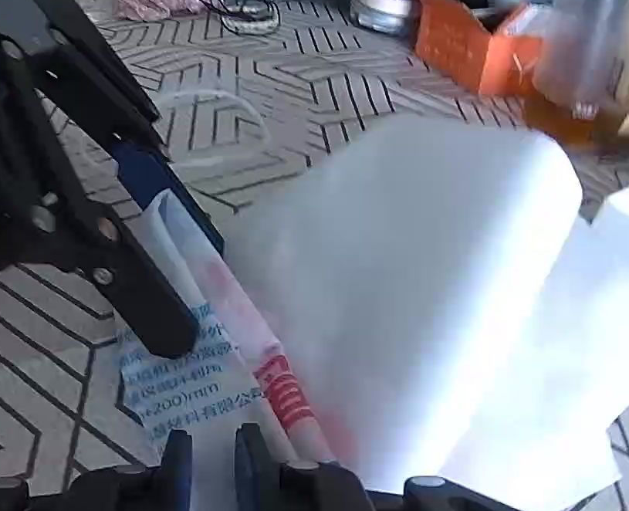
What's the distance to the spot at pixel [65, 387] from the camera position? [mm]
183 millimetres

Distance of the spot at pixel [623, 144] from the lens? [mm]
385 millimetres

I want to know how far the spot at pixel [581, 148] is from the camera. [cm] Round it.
40 centimetres

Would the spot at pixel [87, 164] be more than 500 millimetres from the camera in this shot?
no

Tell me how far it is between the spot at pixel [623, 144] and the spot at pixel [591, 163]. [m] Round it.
0.04 metres

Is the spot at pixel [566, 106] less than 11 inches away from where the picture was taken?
no

